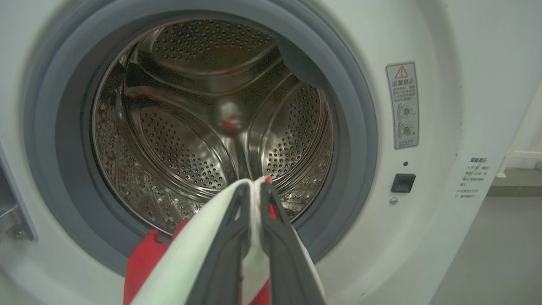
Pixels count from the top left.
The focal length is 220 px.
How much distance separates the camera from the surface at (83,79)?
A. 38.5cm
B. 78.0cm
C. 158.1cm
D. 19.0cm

D.

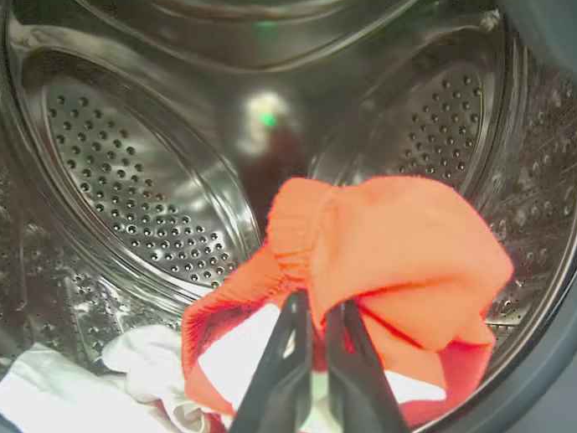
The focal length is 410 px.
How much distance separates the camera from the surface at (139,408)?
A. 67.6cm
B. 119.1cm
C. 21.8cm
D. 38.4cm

C.

